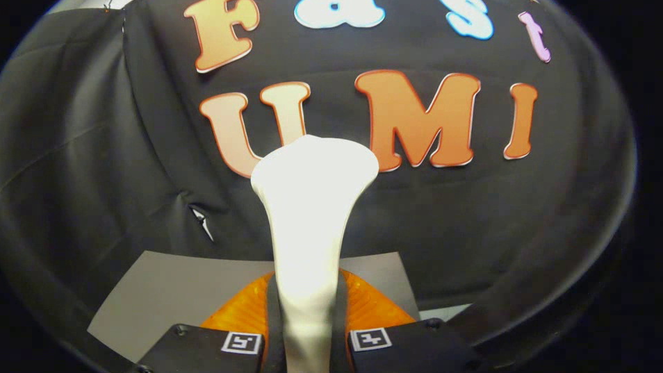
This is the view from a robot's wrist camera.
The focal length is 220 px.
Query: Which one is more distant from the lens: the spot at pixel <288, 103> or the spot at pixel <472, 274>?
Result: the spot at pixel <472, 274>
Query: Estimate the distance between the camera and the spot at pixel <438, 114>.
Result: 54.7 cm
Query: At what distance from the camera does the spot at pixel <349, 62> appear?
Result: 50.0 cm
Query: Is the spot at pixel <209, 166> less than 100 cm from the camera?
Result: yes
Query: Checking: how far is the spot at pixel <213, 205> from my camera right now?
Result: 77.7 cm
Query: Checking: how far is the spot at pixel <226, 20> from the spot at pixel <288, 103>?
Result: 37.6 cm
